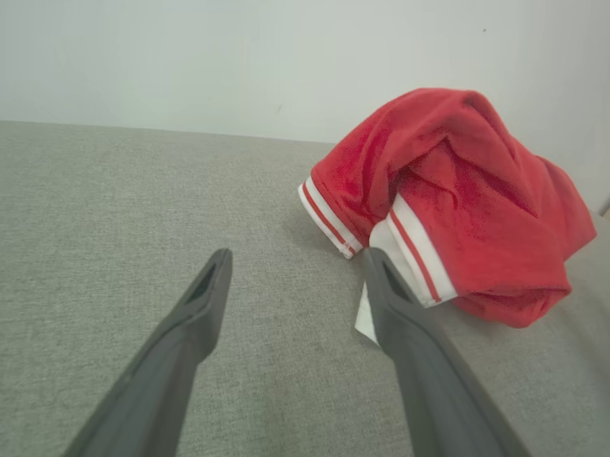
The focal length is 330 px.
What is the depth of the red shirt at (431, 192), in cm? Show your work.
Actual size ≈ 16.4 cm
Endpoints: (359, 124), (552, 305)
Apparent size = √((552 - 359)² + (305 - 124)²) = 265 px
Depth = focal length × actual size / apparent size = 330 × 16.4 / 265 = 20.4 cm
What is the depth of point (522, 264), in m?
0.185
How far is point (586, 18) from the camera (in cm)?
65.5
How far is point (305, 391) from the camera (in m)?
0.166
